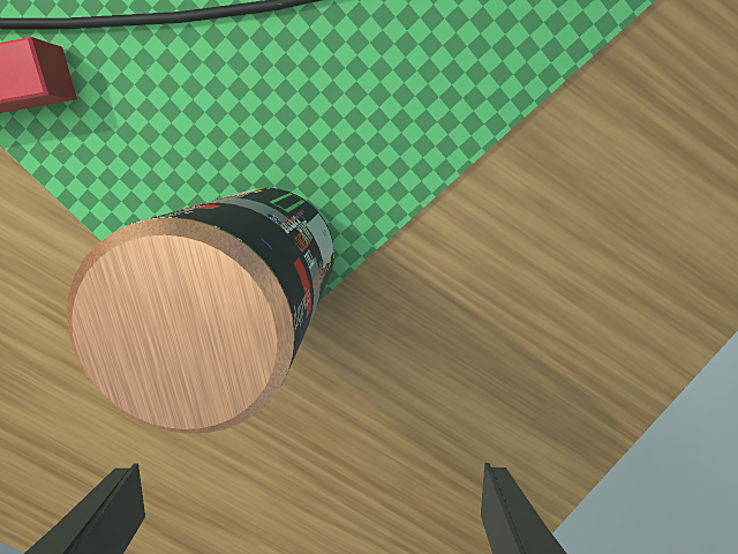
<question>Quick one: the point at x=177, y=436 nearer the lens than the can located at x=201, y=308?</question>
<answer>No</answer>
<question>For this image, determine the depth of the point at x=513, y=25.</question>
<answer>22.3 cm</answer>
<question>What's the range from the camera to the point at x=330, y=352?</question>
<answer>27.0 cm</answer>
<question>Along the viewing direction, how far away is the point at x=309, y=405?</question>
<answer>27.8 cm</answer>
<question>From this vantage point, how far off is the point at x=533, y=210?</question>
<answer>24.7 cm</answer>
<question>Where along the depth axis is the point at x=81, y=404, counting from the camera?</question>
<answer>28.3 cm</answer>
